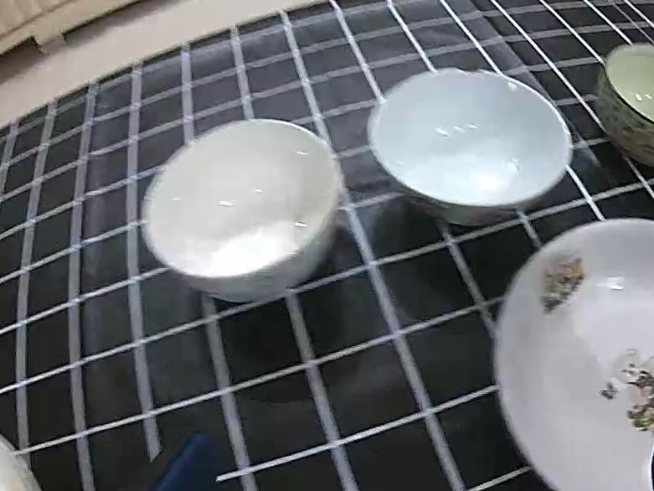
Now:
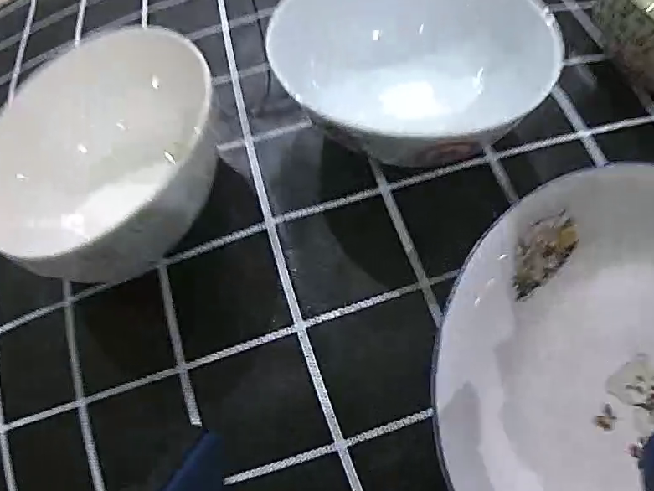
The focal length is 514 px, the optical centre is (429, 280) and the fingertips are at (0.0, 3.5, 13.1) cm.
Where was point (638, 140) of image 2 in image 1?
[630, 201]
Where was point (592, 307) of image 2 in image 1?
[597, 317]
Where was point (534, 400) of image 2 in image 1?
[559, 380]
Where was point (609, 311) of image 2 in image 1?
[609, 320]
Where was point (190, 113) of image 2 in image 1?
[314, 186]
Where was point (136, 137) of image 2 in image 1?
[269, 200]
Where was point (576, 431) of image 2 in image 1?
[589, 401]
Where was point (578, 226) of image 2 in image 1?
[584, 263]
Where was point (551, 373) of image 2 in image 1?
[570, 361]
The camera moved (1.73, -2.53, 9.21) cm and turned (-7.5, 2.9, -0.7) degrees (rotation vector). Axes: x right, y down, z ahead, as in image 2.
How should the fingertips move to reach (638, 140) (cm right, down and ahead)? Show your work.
In image 1: (630, 201)
Lens distortion: significant, but it mostly cancels in the depth
With the camera's turn undone = (630, 201) rotated by (7.5, -2.9, 0.7) degrees = (607, 135)
Disparity in x = 607 - 638 = -31 px
Pixels from centre = 607 - 429 = 178 px
Depth = (focal length * move right - pixels from centre * move ahead) / disparity = (514 * 1.73 - 178 * 9.21) / (-31) = (889.22 - 1639.38) / (-31) = -750.16 / (-31) = 24.2 cm
Right of the camera ≈ 10.7 cm
Down from the camera ≈ -7.2 cm
Offset = (right, down, depth) - fingertips = (10.7, -7.2, 24.2) - (0.0, 3.5, 13.1) = (10.7, -10.7, 11.1) cm
Between the fingers? no
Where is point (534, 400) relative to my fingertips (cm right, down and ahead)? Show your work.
In image 1: (559, 380)
Lens distortion: small
With the camera's turn undone = (559, 380) rotated by (7.5, -2.9, 0.7) degrees = (529, 312)
Disparity in y = 312 - 400 = -88 px
Pixels from centre = 312 - 280 = 32 px
Depth = (focal length * move down - pixels from centre * move ahead) / disparity = (514 * (-2.53) - 32 * 9.21) / (-88) = (-1300.42 - 294.72) / (-88) = -1595.14 / (-88) = 18.1 cm
Right of the camera ≈ 3.8 cm
Down from the camera ≈ 4.4 cm
Offset = (right, down, depth) - fingertips = (3.8, 4.4, 18.1) - (0.0, 3.5, 13.1) = (3.8, 0.9, 5.0) cm
Between the fingers? no
